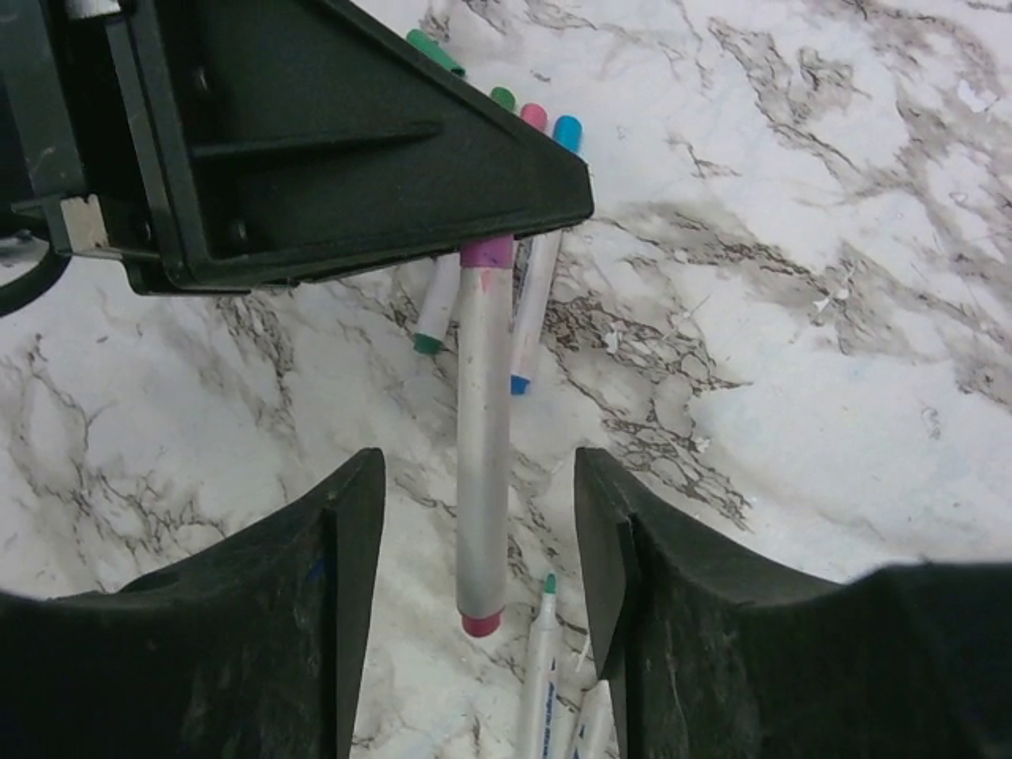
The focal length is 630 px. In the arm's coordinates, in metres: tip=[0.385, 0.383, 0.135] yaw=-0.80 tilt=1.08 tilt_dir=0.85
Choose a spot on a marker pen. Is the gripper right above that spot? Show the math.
Marker pen: pixel (522, 380)
Where the gripper would land: (480, 458)
Offset right in the picture ≈ -0.001 m
Offset up in the picture ≈ 0.039 m
Picture right, in the arm's axes = (cos(yaw), sin(yaw)) = (cos(-0.80), sin(-0.80)) = (0.697, -0.717)
Picture up, in the arm's axes = (-sin(yaw), cos(yaw)) = (0.717, 0.697)
Move = offset right · picture right + offset up · picture up = -0.001 · (0.697, -0.717) + 0.039 · (0.717, 0.697) = (0.027, 0.028) m
New position = tip + move = (0.385, 0.383) + (0.027, 0.028) = (0.412, 0.411) m
Length of the move = √(0.027² + 0.028²) = 0.039 m
Lined up (within 0.02 m)? 0.039 ≥ 0.02, so no
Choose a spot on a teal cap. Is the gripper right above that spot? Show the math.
Teal cap: pixel (571, 130)
Where the gripper would land: (480, 458)
Offset right in the picture ≈ 0.023 m
Offset up in the picture ≈ 0.147 m
Picture right, in the arm's axes = (cos(yaw), sin(yaw)) = (cos(-0.80), sin(-0.80)) = (0.697, -0.717)
Picture up, in the arm's axes = (-sin(yaw), cos(yaw)) = (0.717, 0.697)
Move = offset right · picture right + offset up · picture up = 0.023 · (0.697, -0.717) + 0.147 · (0.717, 0.697) = (0.121, 0.086) m
New position = tip + move = (0.385, 0.383) + (0.121, 0.086) = (0.506, 0.469) m
Length of the move = √(0.121² + 0.086²) = 0.148 m
Lined up (within 0.02 m)? 0.148 ≥ 0.02, so no
